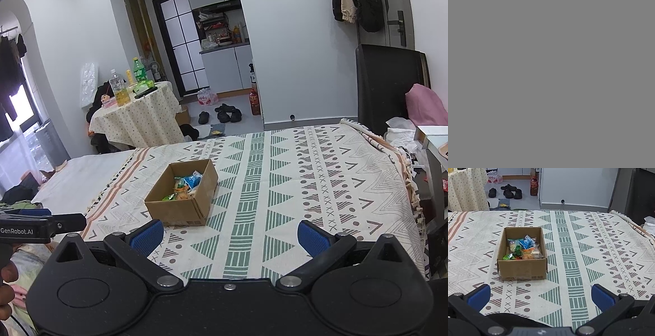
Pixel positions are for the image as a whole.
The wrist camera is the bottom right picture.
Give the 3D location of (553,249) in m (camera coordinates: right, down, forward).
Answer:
(0.007, -0.010, 0.655)

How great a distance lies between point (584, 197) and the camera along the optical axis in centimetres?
183.4

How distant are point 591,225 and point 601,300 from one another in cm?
75.7

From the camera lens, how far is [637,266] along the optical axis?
0.612 meters

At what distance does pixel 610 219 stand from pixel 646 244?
0.285 metres

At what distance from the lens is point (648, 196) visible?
850 mm

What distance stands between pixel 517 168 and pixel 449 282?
106.00 inches

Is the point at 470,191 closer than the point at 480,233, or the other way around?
the point at 480,233

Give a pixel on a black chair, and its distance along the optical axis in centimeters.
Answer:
(646,193), 84.0 centimeters

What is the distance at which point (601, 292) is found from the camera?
4.65 inches

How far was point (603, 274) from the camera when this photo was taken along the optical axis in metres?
0.568

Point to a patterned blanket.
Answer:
(584, 255)

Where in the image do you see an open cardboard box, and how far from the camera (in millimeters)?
(522, 270), 472 millimeters

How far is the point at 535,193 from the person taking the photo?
2087 mm

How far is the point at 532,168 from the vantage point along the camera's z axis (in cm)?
220.5

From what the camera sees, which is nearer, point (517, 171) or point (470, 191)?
point (470, 191)

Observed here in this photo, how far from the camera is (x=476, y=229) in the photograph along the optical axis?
0.721m

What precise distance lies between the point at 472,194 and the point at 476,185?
95 millimetres

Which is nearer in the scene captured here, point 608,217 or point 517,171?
point 608,217

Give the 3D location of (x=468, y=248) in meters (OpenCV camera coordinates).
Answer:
(-0.368, -0.016, 0.614)

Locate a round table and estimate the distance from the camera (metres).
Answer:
[451,187], 0.777 metres
